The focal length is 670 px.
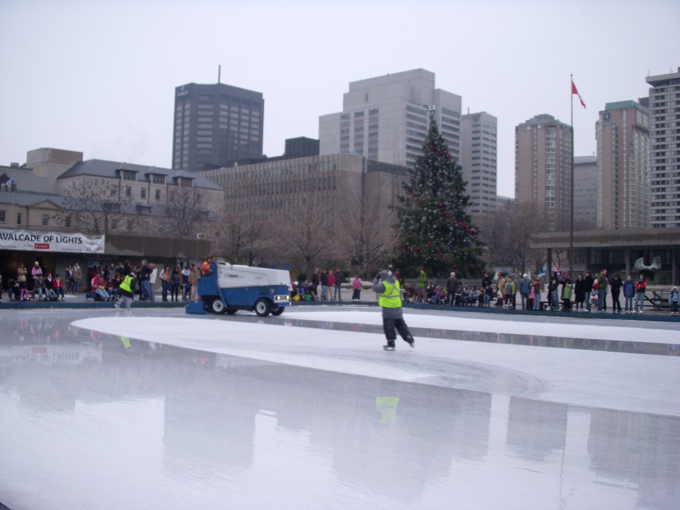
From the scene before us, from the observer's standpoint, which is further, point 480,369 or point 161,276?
point 161,276

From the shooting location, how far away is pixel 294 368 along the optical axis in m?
10.8

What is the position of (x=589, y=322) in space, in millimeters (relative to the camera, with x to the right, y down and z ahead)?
(8660, 2325, 23113)

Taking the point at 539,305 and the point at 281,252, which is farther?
the point at 281,252

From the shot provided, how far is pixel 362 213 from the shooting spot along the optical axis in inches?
2498

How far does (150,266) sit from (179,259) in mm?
10120

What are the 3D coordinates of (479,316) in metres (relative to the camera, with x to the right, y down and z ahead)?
(5.37, 2.37, 25.64)

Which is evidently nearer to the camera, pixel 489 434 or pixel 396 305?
pixel 489 434

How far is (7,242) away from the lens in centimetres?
3162

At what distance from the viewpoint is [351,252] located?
6234 centimetres

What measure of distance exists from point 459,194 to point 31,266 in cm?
2502

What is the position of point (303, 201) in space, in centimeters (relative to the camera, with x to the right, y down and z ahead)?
(-379, -563, 6950)

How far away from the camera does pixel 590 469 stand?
18.1ft

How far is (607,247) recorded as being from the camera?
65.5 meters

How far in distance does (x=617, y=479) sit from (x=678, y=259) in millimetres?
61769

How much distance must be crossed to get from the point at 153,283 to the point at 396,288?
715 inches

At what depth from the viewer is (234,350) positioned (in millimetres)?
12913

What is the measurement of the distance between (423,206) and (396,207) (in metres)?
2.69

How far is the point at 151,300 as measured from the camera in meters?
28.4

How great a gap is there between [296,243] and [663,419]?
183ft

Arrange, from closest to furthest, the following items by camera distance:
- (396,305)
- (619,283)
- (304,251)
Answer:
(396,305), (619,283), (304,251)

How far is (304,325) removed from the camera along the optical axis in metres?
19.4

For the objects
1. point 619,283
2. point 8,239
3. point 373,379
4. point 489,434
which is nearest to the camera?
point 489,434
